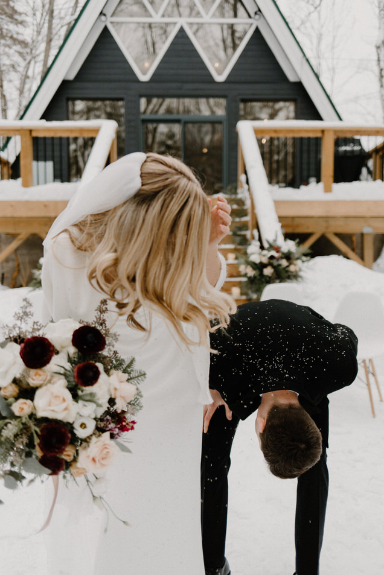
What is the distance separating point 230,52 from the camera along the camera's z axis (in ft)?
35.7

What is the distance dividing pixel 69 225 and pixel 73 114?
10.4m

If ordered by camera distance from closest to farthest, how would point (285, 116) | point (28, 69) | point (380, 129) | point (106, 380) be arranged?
1. point (106, 380)
2. point (380, 129)
3. point (285, 116)
4. point (28, 69)

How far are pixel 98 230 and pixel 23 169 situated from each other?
7.57m

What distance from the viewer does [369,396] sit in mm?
4286

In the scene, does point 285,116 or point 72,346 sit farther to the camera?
point 285,116

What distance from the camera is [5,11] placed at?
591 inches

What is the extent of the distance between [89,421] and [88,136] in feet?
25.6

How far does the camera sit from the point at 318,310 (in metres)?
6.30

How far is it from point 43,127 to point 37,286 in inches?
114

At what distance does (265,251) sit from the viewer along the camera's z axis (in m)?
6.34

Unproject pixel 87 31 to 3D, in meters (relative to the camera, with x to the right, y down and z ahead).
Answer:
(-2.24, -5.49, 10.14)

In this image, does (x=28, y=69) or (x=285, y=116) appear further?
(x=28, y=69)

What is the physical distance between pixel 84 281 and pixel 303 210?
7335mm

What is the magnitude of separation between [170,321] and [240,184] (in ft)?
29.5

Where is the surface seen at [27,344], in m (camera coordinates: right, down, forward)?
(-0.44, 0.15, 1.27)

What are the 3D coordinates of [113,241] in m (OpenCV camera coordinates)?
(-0.24, -0.14, 1.44)

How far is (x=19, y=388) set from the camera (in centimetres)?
130

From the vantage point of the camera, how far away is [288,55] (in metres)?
10.4

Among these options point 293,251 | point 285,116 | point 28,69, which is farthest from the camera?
point 28,69

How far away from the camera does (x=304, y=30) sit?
19446 millimetres

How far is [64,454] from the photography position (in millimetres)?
1300

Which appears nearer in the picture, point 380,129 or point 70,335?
point 70,335
